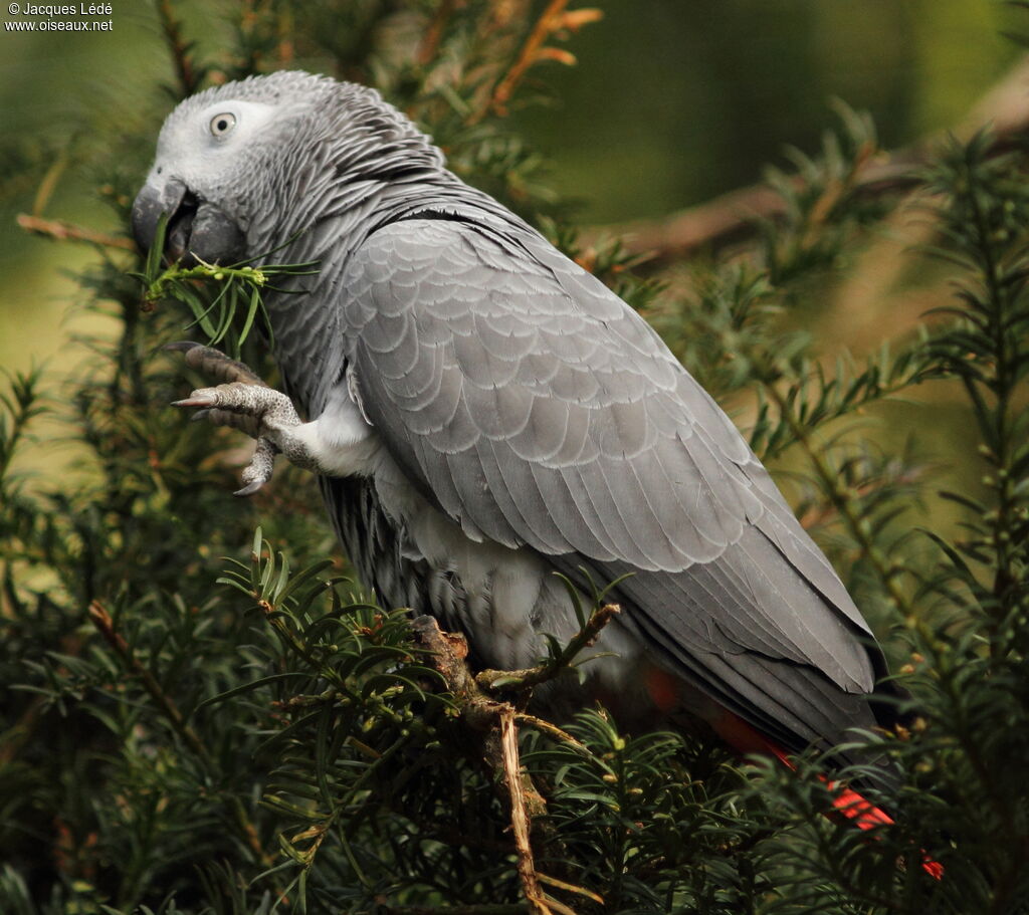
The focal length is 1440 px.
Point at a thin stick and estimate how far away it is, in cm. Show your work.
Position in the image: (551, 663)
Endpoints: (484, 689), (620, 611)
Apparent size = √((620 − 484)² + (689 − 611)²) = 157 px
Physical size ≈ 4.4 cm
Distance from the camera = focal length × physical size ÷ apparent size = 1440 × 4.4 ÷ 157 = 40.4 cm
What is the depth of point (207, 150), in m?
0.58
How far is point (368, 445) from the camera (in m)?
0.51
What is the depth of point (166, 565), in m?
0.58
